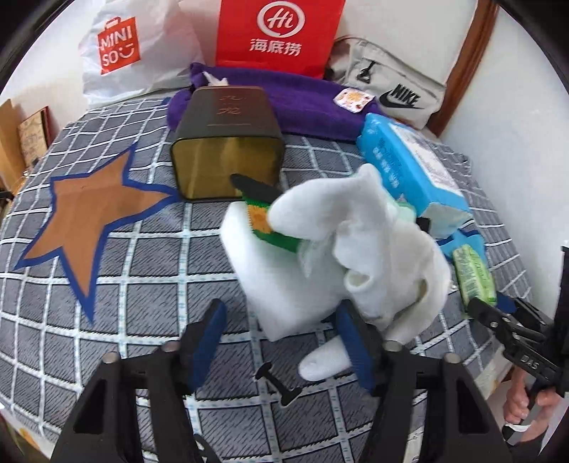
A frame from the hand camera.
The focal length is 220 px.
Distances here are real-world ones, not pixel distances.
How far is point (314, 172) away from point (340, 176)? 32 mm
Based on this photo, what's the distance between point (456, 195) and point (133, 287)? 300 mm
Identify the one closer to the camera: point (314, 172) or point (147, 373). point (147, 373)
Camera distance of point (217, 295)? 131 mm
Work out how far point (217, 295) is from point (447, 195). 220 mm
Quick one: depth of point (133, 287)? 119 mm
